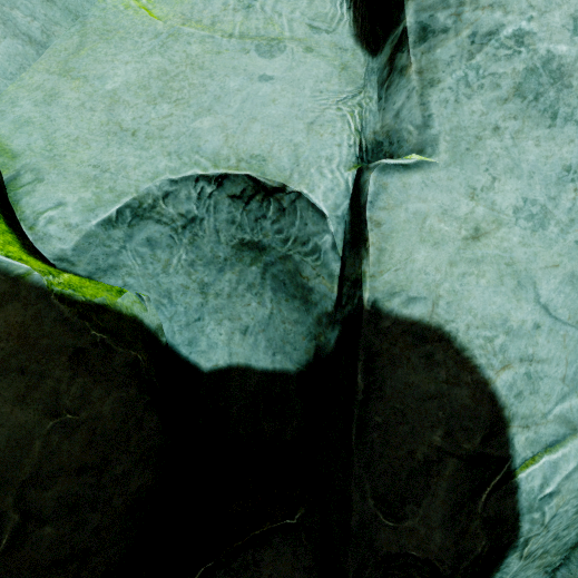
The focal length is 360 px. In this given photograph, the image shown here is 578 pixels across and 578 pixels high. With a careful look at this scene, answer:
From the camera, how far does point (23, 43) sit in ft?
5.97

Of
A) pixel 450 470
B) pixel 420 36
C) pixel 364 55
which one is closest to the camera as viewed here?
pixel 450 470

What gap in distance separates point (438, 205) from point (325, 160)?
0.53m

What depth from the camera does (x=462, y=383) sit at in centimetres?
131

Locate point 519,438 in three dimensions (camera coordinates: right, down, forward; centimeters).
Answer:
(89, 58, 135)

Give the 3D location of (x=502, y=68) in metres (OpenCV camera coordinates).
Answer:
(0.86, -0.88, 1.40)

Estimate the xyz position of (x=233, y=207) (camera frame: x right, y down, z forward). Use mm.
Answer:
(-261, -388, 1702)

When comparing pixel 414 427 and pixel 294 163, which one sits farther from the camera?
pixel 294 163

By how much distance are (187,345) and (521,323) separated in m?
1.56

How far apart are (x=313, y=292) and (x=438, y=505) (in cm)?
97

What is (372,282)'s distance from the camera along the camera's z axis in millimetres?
1394

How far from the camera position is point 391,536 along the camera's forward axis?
1.34 m

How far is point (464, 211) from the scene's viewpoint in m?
1.37

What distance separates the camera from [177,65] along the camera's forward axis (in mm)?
1808

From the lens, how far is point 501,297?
4.37 feet

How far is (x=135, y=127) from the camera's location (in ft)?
5.57

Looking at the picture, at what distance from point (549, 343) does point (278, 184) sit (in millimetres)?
1279

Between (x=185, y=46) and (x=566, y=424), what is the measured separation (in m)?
2.48

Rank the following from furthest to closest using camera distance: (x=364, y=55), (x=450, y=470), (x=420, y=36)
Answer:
(x=364, y=55)
(x=420, y=36)
(x=450, y=470)

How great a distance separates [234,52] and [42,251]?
1.32 meters

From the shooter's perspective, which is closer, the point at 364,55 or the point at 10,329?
the point at 10,329

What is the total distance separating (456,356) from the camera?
132 cm

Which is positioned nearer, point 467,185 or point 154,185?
point 467,185
